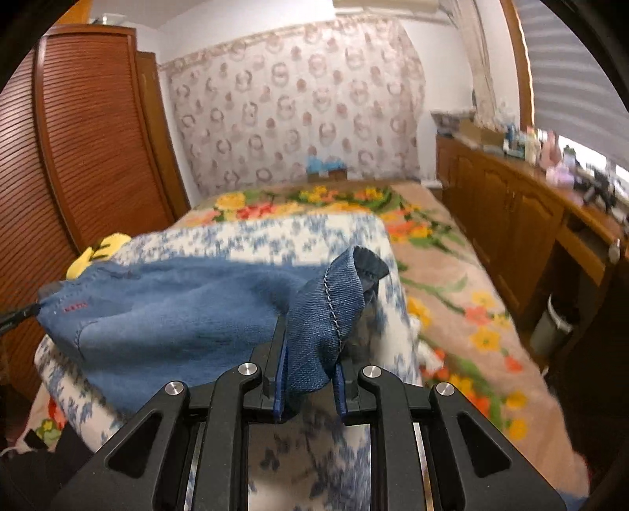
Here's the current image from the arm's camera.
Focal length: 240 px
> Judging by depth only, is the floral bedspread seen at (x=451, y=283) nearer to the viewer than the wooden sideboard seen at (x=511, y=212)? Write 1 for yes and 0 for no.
1
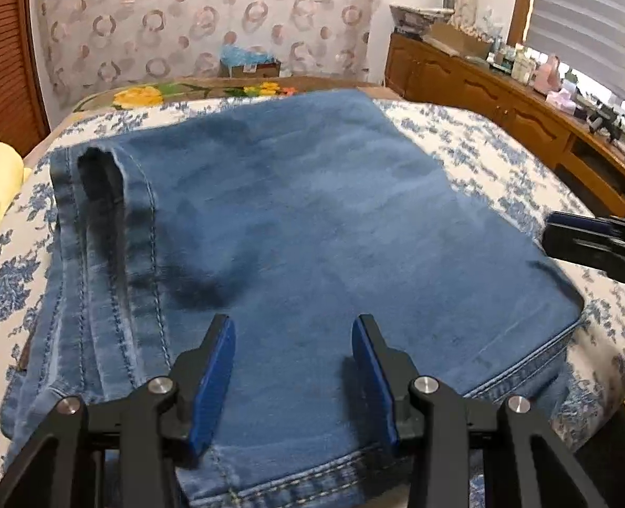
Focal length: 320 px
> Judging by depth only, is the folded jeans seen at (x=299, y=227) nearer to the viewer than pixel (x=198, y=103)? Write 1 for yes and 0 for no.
1
